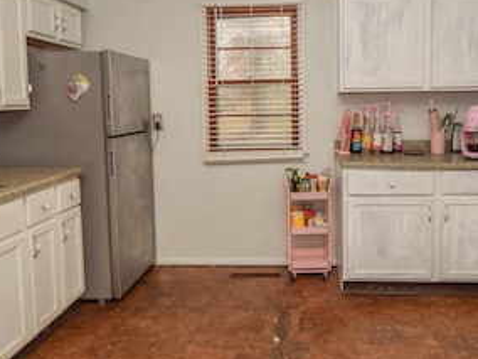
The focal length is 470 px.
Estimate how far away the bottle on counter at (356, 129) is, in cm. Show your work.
Edges: (358, 112), (354, 153)
True span ~ 30.9 cm
Span in pixels = sqrt((358 - 354)**2 + (153 - 112)**2) = 41 px
Distance from the camera = focal length * true span / span in pixels = 470 * 30.9 / 41 = 354.2 cm
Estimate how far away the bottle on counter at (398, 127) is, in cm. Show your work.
Edges: (397, 107), (397, 153)
True span ~ 34.5 cm
Span in pixels = 153 - 107 = 46 px
Distance from the camera = focal length * true span / span in pixels = 470 * 34.5 / 46 = 352.5 cm
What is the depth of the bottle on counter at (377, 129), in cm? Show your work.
Edges: (379, 106), (376, 153)
True span ~ 35.0 cm
Span in pixels = sqrt((379 - 376)**2 + (153 - 106)**2) = 47 px
Distance from the camera = focal length * true span / span in pixels = 470 * 35.0 / 47 = 350.0 cm
